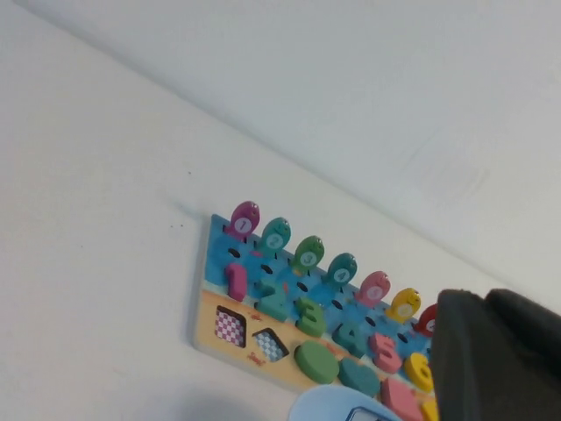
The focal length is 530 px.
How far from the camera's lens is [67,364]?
28.0 cm

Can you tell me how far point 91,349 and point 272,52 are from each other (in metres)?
0.545

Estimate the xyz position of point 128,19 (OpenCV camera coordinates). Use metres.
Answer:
(-0.204, -0.261, 0.715)

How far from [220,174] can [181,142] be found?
63 mm

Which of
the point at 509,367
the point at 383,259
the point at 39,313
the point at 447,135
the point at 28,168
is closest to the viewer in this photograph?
the point at 509,367

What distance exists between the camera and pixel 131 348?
1.028 ft

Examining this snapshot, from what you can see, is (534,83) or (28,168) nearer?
(28,168)

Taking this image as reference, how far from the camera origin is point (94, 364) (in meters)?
0.290

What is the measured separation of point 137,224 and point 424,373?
0.277 meters

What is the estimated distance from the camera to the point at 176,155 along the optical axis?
1.918 ft

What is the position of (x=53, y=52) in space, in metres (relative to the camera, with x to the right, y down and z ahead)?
(-0.267, -0.192, 0.630)

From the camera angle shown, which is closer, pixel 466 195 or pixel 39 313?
pixel 39 313

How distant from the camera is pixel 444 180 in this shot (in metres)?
0.856

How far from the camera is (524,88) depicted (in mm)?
784

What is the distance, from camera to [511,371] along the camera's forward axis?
77 millimetres

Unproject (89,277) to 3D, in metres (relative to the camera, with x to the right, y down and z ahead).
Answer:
(-0.123, 0.039, 0.343)

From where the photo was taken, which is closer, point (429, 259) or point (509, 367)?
point (509, 367)

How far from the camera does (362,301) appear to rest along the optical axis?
52.9 cm

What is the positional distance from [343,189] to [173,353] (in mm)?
553

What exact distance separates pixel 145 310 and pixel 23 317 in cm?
7.8

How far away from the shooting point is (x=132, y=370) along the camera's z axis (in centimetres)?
30.1

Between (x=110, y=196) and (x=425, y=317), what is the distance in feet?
1.094

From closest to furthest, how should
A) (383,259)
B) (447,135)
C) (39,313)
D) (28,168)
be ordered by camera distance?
(39,313)
(28,168)
(383,259)
(447,135)
